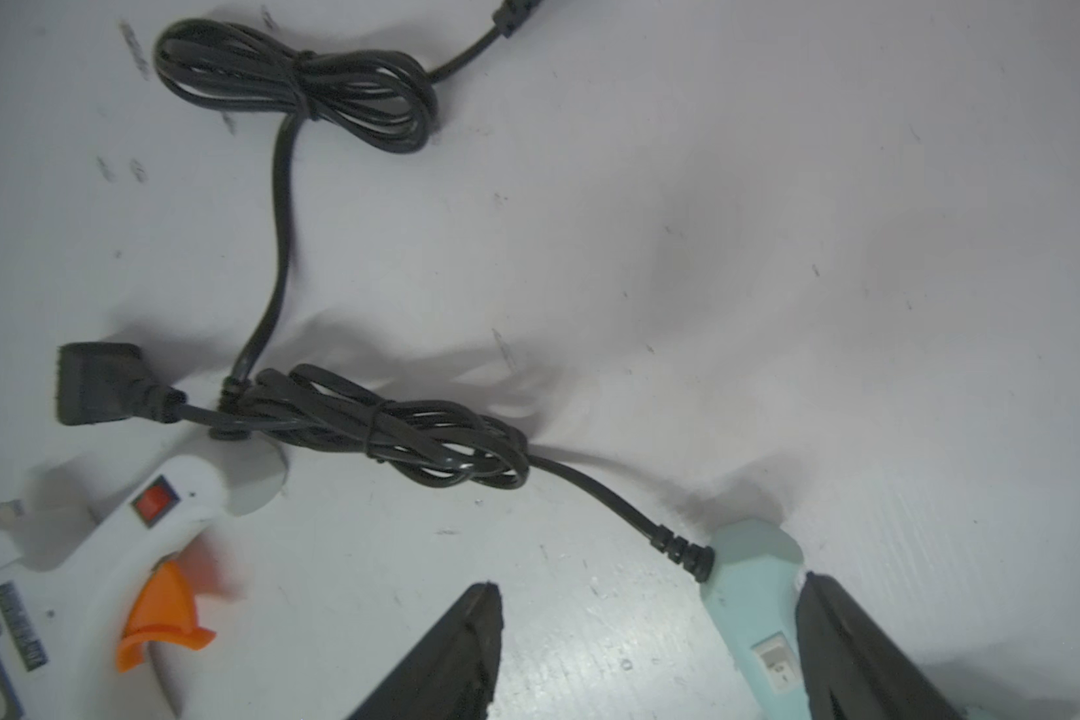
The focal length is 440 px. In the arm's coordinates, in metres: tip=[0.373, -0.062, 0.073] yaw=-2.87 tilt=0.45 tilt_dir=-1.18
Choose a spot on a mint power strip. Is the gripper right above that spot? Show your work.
Mint power strip: pixel (749, 588)
Going straight down, the gripper lands at: (630, 496)
Offset right in the image ≈ 0.036 m
Offset up in the image ≈ -0.020 m
Image right, in the arm's axes = (cos(yaw), sin(yaw)) = (cos(-2.87), sin(-2.87)) = (-0.963, -0.268)
Image up, in the arm's axes = (-sin(yaw), cos(yaw)) = (0.268, -0.963)
Move = offset right × image right + offset up × image up = 0.036 × (-0.963, -0.268) + (-0.020) × (0.268, -0.963) = (-0.040, 0.010) m
Goal = tip + move = (0.373, -0.062) + (-0.040, 0.010) = (0.333, -0.052) m
Distance to move = √((-0.040)² + 0.010²) = 0.041 m
Lined up (within 0.02 m)? 0.041 ≥ 0.02, so no
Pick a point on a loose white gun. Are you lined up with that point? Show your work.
Loose white gun: pixel (165, 533)
Going straight down, the gripper lands at: (630, 496)
Offset right in the image ≈ -0.153 m
Offset up in the image ≈ -0.010 m
Image right, in the arm's axes = (cos(yaw), sin(yaw)) = (cos(-2.87), sin(-2.87)) = (-0.963, -0.268)
Image up, in the arm's axes = (-sin(yaw), cos(yaw)) = (0.268, -0.963)
Move = offset right × image right + offset up × image up = -0.153 × (-0.963, -0.268) + (-0.010) × (0.268, -0.963) = (0.145, 0.051) m
Goal = tip + move = (0.373, -0.062) + (0.145, 0.051) = (0.518, -0.011) m
Distance to move = √(0.145² + 0.051²) = 0.154 m
Lined up (within 0.02 m)? 0.154 ≥ 0.02, so no
